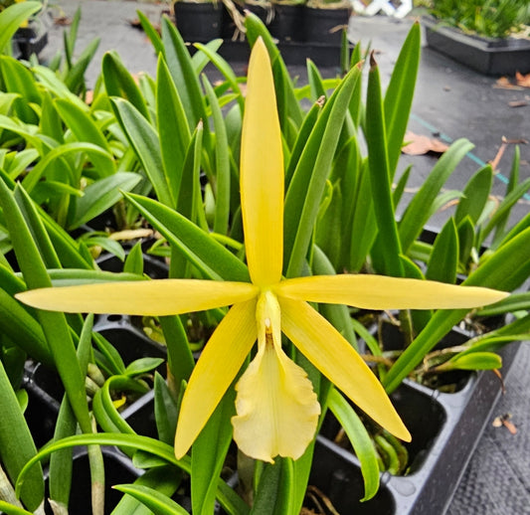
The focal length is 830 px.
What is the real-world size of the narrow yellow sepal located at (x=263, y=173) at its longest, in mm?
62 millimetres.

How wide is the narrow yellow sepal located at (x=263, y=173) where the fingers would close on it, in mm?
11 millimetres.

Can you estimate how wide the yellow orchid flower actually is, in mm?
121 millimetres.

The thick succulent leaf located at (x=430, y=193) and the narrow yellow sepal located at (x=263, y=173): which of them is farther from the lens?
The thick succulent leaf.

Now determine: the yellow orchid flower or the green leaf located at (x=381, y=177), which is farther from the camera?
The green leaf.

